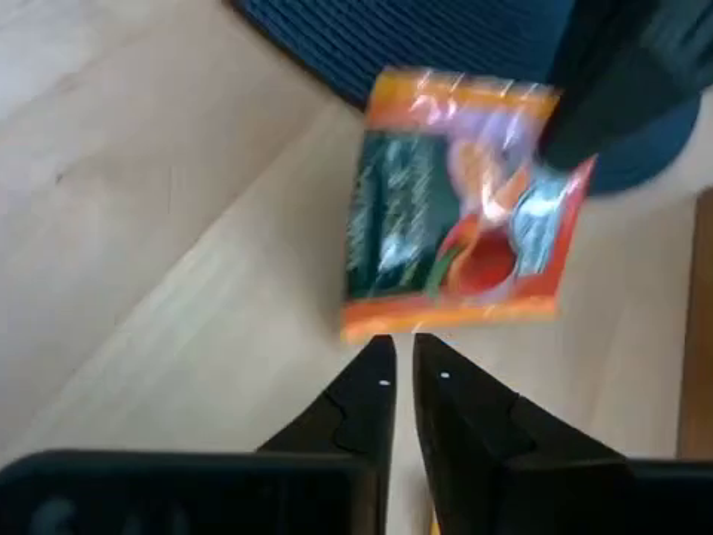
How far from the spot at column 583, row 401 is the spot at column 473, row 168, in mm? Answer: 103
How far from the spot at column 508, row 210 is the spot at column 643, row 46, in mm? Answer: 46
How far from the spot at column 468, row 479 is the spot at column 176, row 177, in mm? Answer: 92
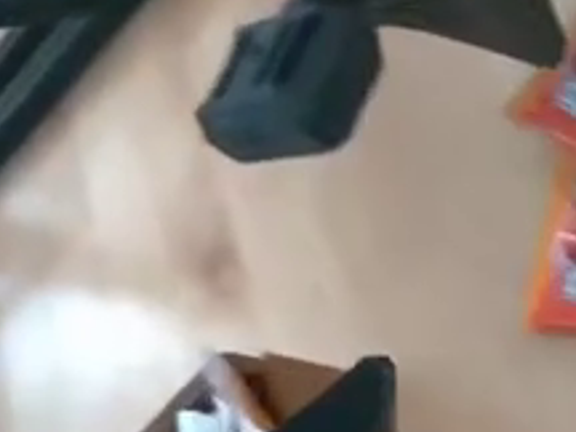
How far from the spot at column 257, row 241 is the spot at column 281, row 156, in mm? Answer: 171
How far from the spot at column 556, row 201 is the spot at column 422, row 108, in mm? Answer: 80
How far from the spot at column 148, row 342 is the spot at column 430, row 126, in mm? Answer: 182
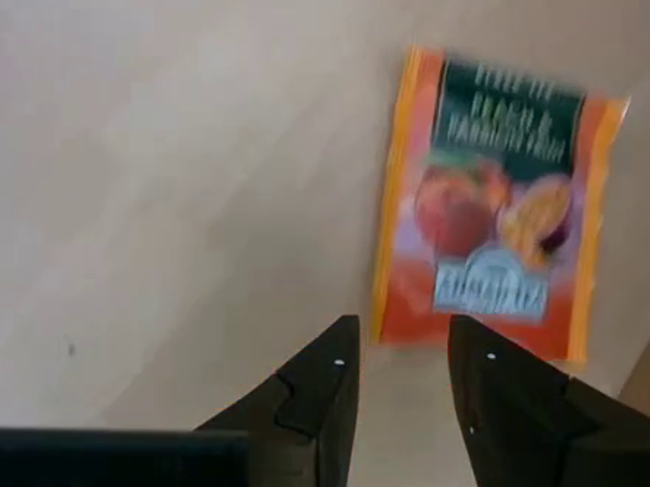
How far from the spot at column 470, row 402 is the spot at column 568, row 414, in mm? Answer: 25
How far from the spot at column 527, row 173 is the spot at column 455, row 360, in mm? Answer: 60
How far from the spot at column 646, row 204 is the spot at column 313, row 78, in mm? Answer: 108
